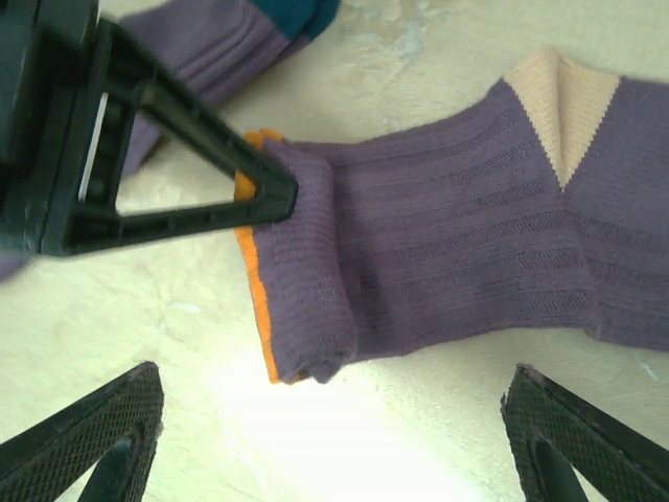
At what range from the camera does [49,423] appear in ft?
0.22

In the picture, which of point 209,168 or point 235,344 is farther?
point 209,168

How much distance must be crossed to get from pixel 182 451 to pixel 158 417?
0.409 ft

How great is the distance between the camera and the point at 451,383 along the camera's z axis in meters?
0.16

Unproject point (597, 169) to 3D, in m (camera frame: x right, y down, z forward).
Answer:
(0.097, -0.029, 0.149)

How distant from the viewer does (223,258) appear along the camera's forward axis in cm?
20.7

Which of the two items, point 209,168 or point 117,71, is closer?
point 117,71

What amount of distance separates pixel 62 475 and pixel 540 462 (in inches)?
3.39

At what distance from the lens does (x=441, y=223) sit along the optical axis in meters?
0.17

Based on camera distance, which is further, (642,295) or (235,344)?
(235,344)

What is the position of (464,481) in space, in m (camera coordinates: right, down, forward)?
(0.050, 0.088, 0.154)

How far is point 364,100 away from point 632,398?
0.518ft

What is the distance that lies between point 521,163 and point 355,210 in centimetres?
6.9

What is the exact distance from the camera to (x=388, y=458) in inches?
6.48

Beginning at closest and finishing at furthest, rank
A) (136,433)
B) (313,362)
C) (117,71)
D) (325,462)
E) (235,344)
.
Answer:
(136,433)
(117,71)
(313,362)
(325,462)
(235,344)

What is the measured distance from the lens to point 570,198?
150 mm

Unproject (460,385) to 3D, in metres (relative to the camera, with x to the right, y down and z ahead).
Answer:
(0.050, 0.053, 0.159)

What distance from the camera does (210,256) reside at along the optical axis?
210 mm

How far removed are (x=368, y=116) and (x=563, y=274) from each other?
0.11 m

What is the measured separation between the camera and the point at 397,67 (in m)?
0.19

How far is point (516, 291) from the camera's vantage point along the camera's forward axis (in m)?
0.15

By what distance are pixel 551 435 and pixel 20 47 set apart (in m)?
0.14

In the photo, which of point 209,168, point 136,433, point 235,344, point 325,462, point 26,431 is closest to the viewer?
point 26,431
